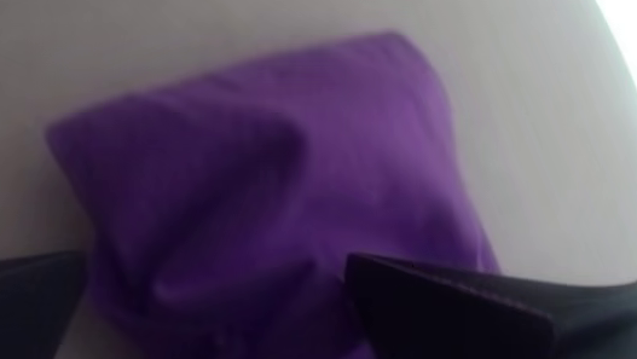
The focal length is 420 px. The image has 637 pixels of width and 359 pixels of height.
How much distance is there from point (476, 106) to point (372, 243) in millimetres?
133

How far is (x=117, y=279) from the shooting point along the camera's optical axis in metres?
0.114

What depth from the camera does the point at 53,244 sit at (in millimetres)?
159

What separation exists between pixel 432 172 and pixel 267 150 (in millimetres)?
55

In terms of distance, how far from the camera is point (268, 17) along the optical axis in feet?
0.658

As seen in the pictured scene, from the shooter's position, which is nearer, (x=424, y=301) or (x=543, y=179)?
(x=424, y=301)

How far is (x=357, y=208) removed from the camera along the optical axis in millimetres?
118

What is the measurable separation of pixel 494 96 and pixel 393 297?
176mm

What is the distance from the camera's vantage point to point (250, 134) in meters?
0.113

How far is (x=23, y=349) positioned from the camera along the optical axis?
6.2 centimetres

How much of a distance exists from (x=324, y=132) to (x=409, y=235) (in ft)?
0.142

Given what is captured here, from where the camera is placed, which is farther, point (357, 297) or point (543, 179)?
point (543, 179)

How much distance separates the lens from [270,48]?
0.197 meters

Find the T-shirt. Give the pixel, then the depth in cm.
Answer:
[364,134], 12.0 cm

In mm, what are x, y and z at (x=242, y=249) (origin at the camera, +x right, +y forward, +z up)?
(-20, 108, -19)

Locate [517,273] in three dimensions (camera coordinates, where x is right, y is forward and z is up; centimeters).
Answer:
(11.2, 20.6, -5.1)

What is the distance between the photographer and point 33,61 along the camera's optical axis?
0.559 feet

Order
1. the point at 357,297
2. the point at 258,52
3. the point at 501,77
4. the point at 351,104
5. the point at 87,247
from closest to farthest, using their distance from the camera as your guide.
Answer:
the point at 357,297 < the point at 351,104 < the point at 87,247 < the point at 258,52 < the point at 501,77
